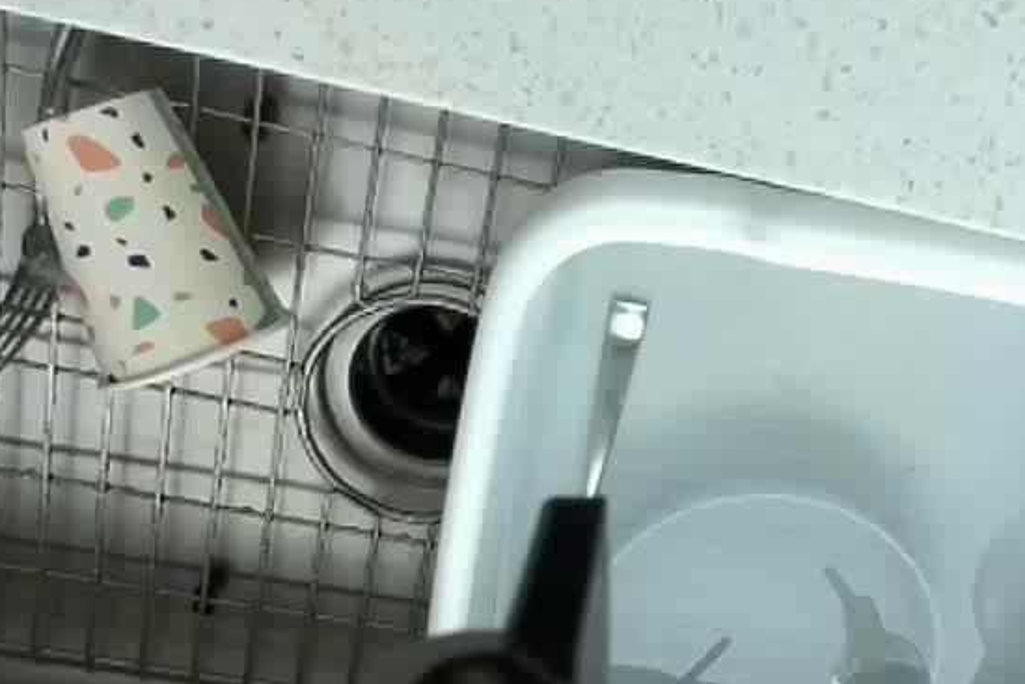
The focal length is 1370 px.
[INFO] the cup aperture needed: 2.8 inches
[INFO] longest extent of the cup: 4.5 inches
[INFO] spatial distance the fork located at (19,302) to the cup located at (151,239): 5.3 inches
